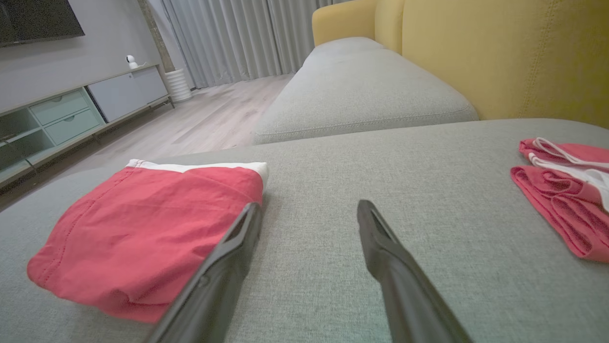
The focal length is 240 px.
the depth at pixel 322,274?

173 mm, roughly.

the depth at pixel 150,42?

2958 mm, roughly.

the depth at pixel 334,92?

677 mm, roughly.

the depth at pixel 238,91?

3037 mm, roughly.

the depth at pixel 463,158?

274 mm, roughly.

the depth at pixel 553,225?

172 mm, roughly.

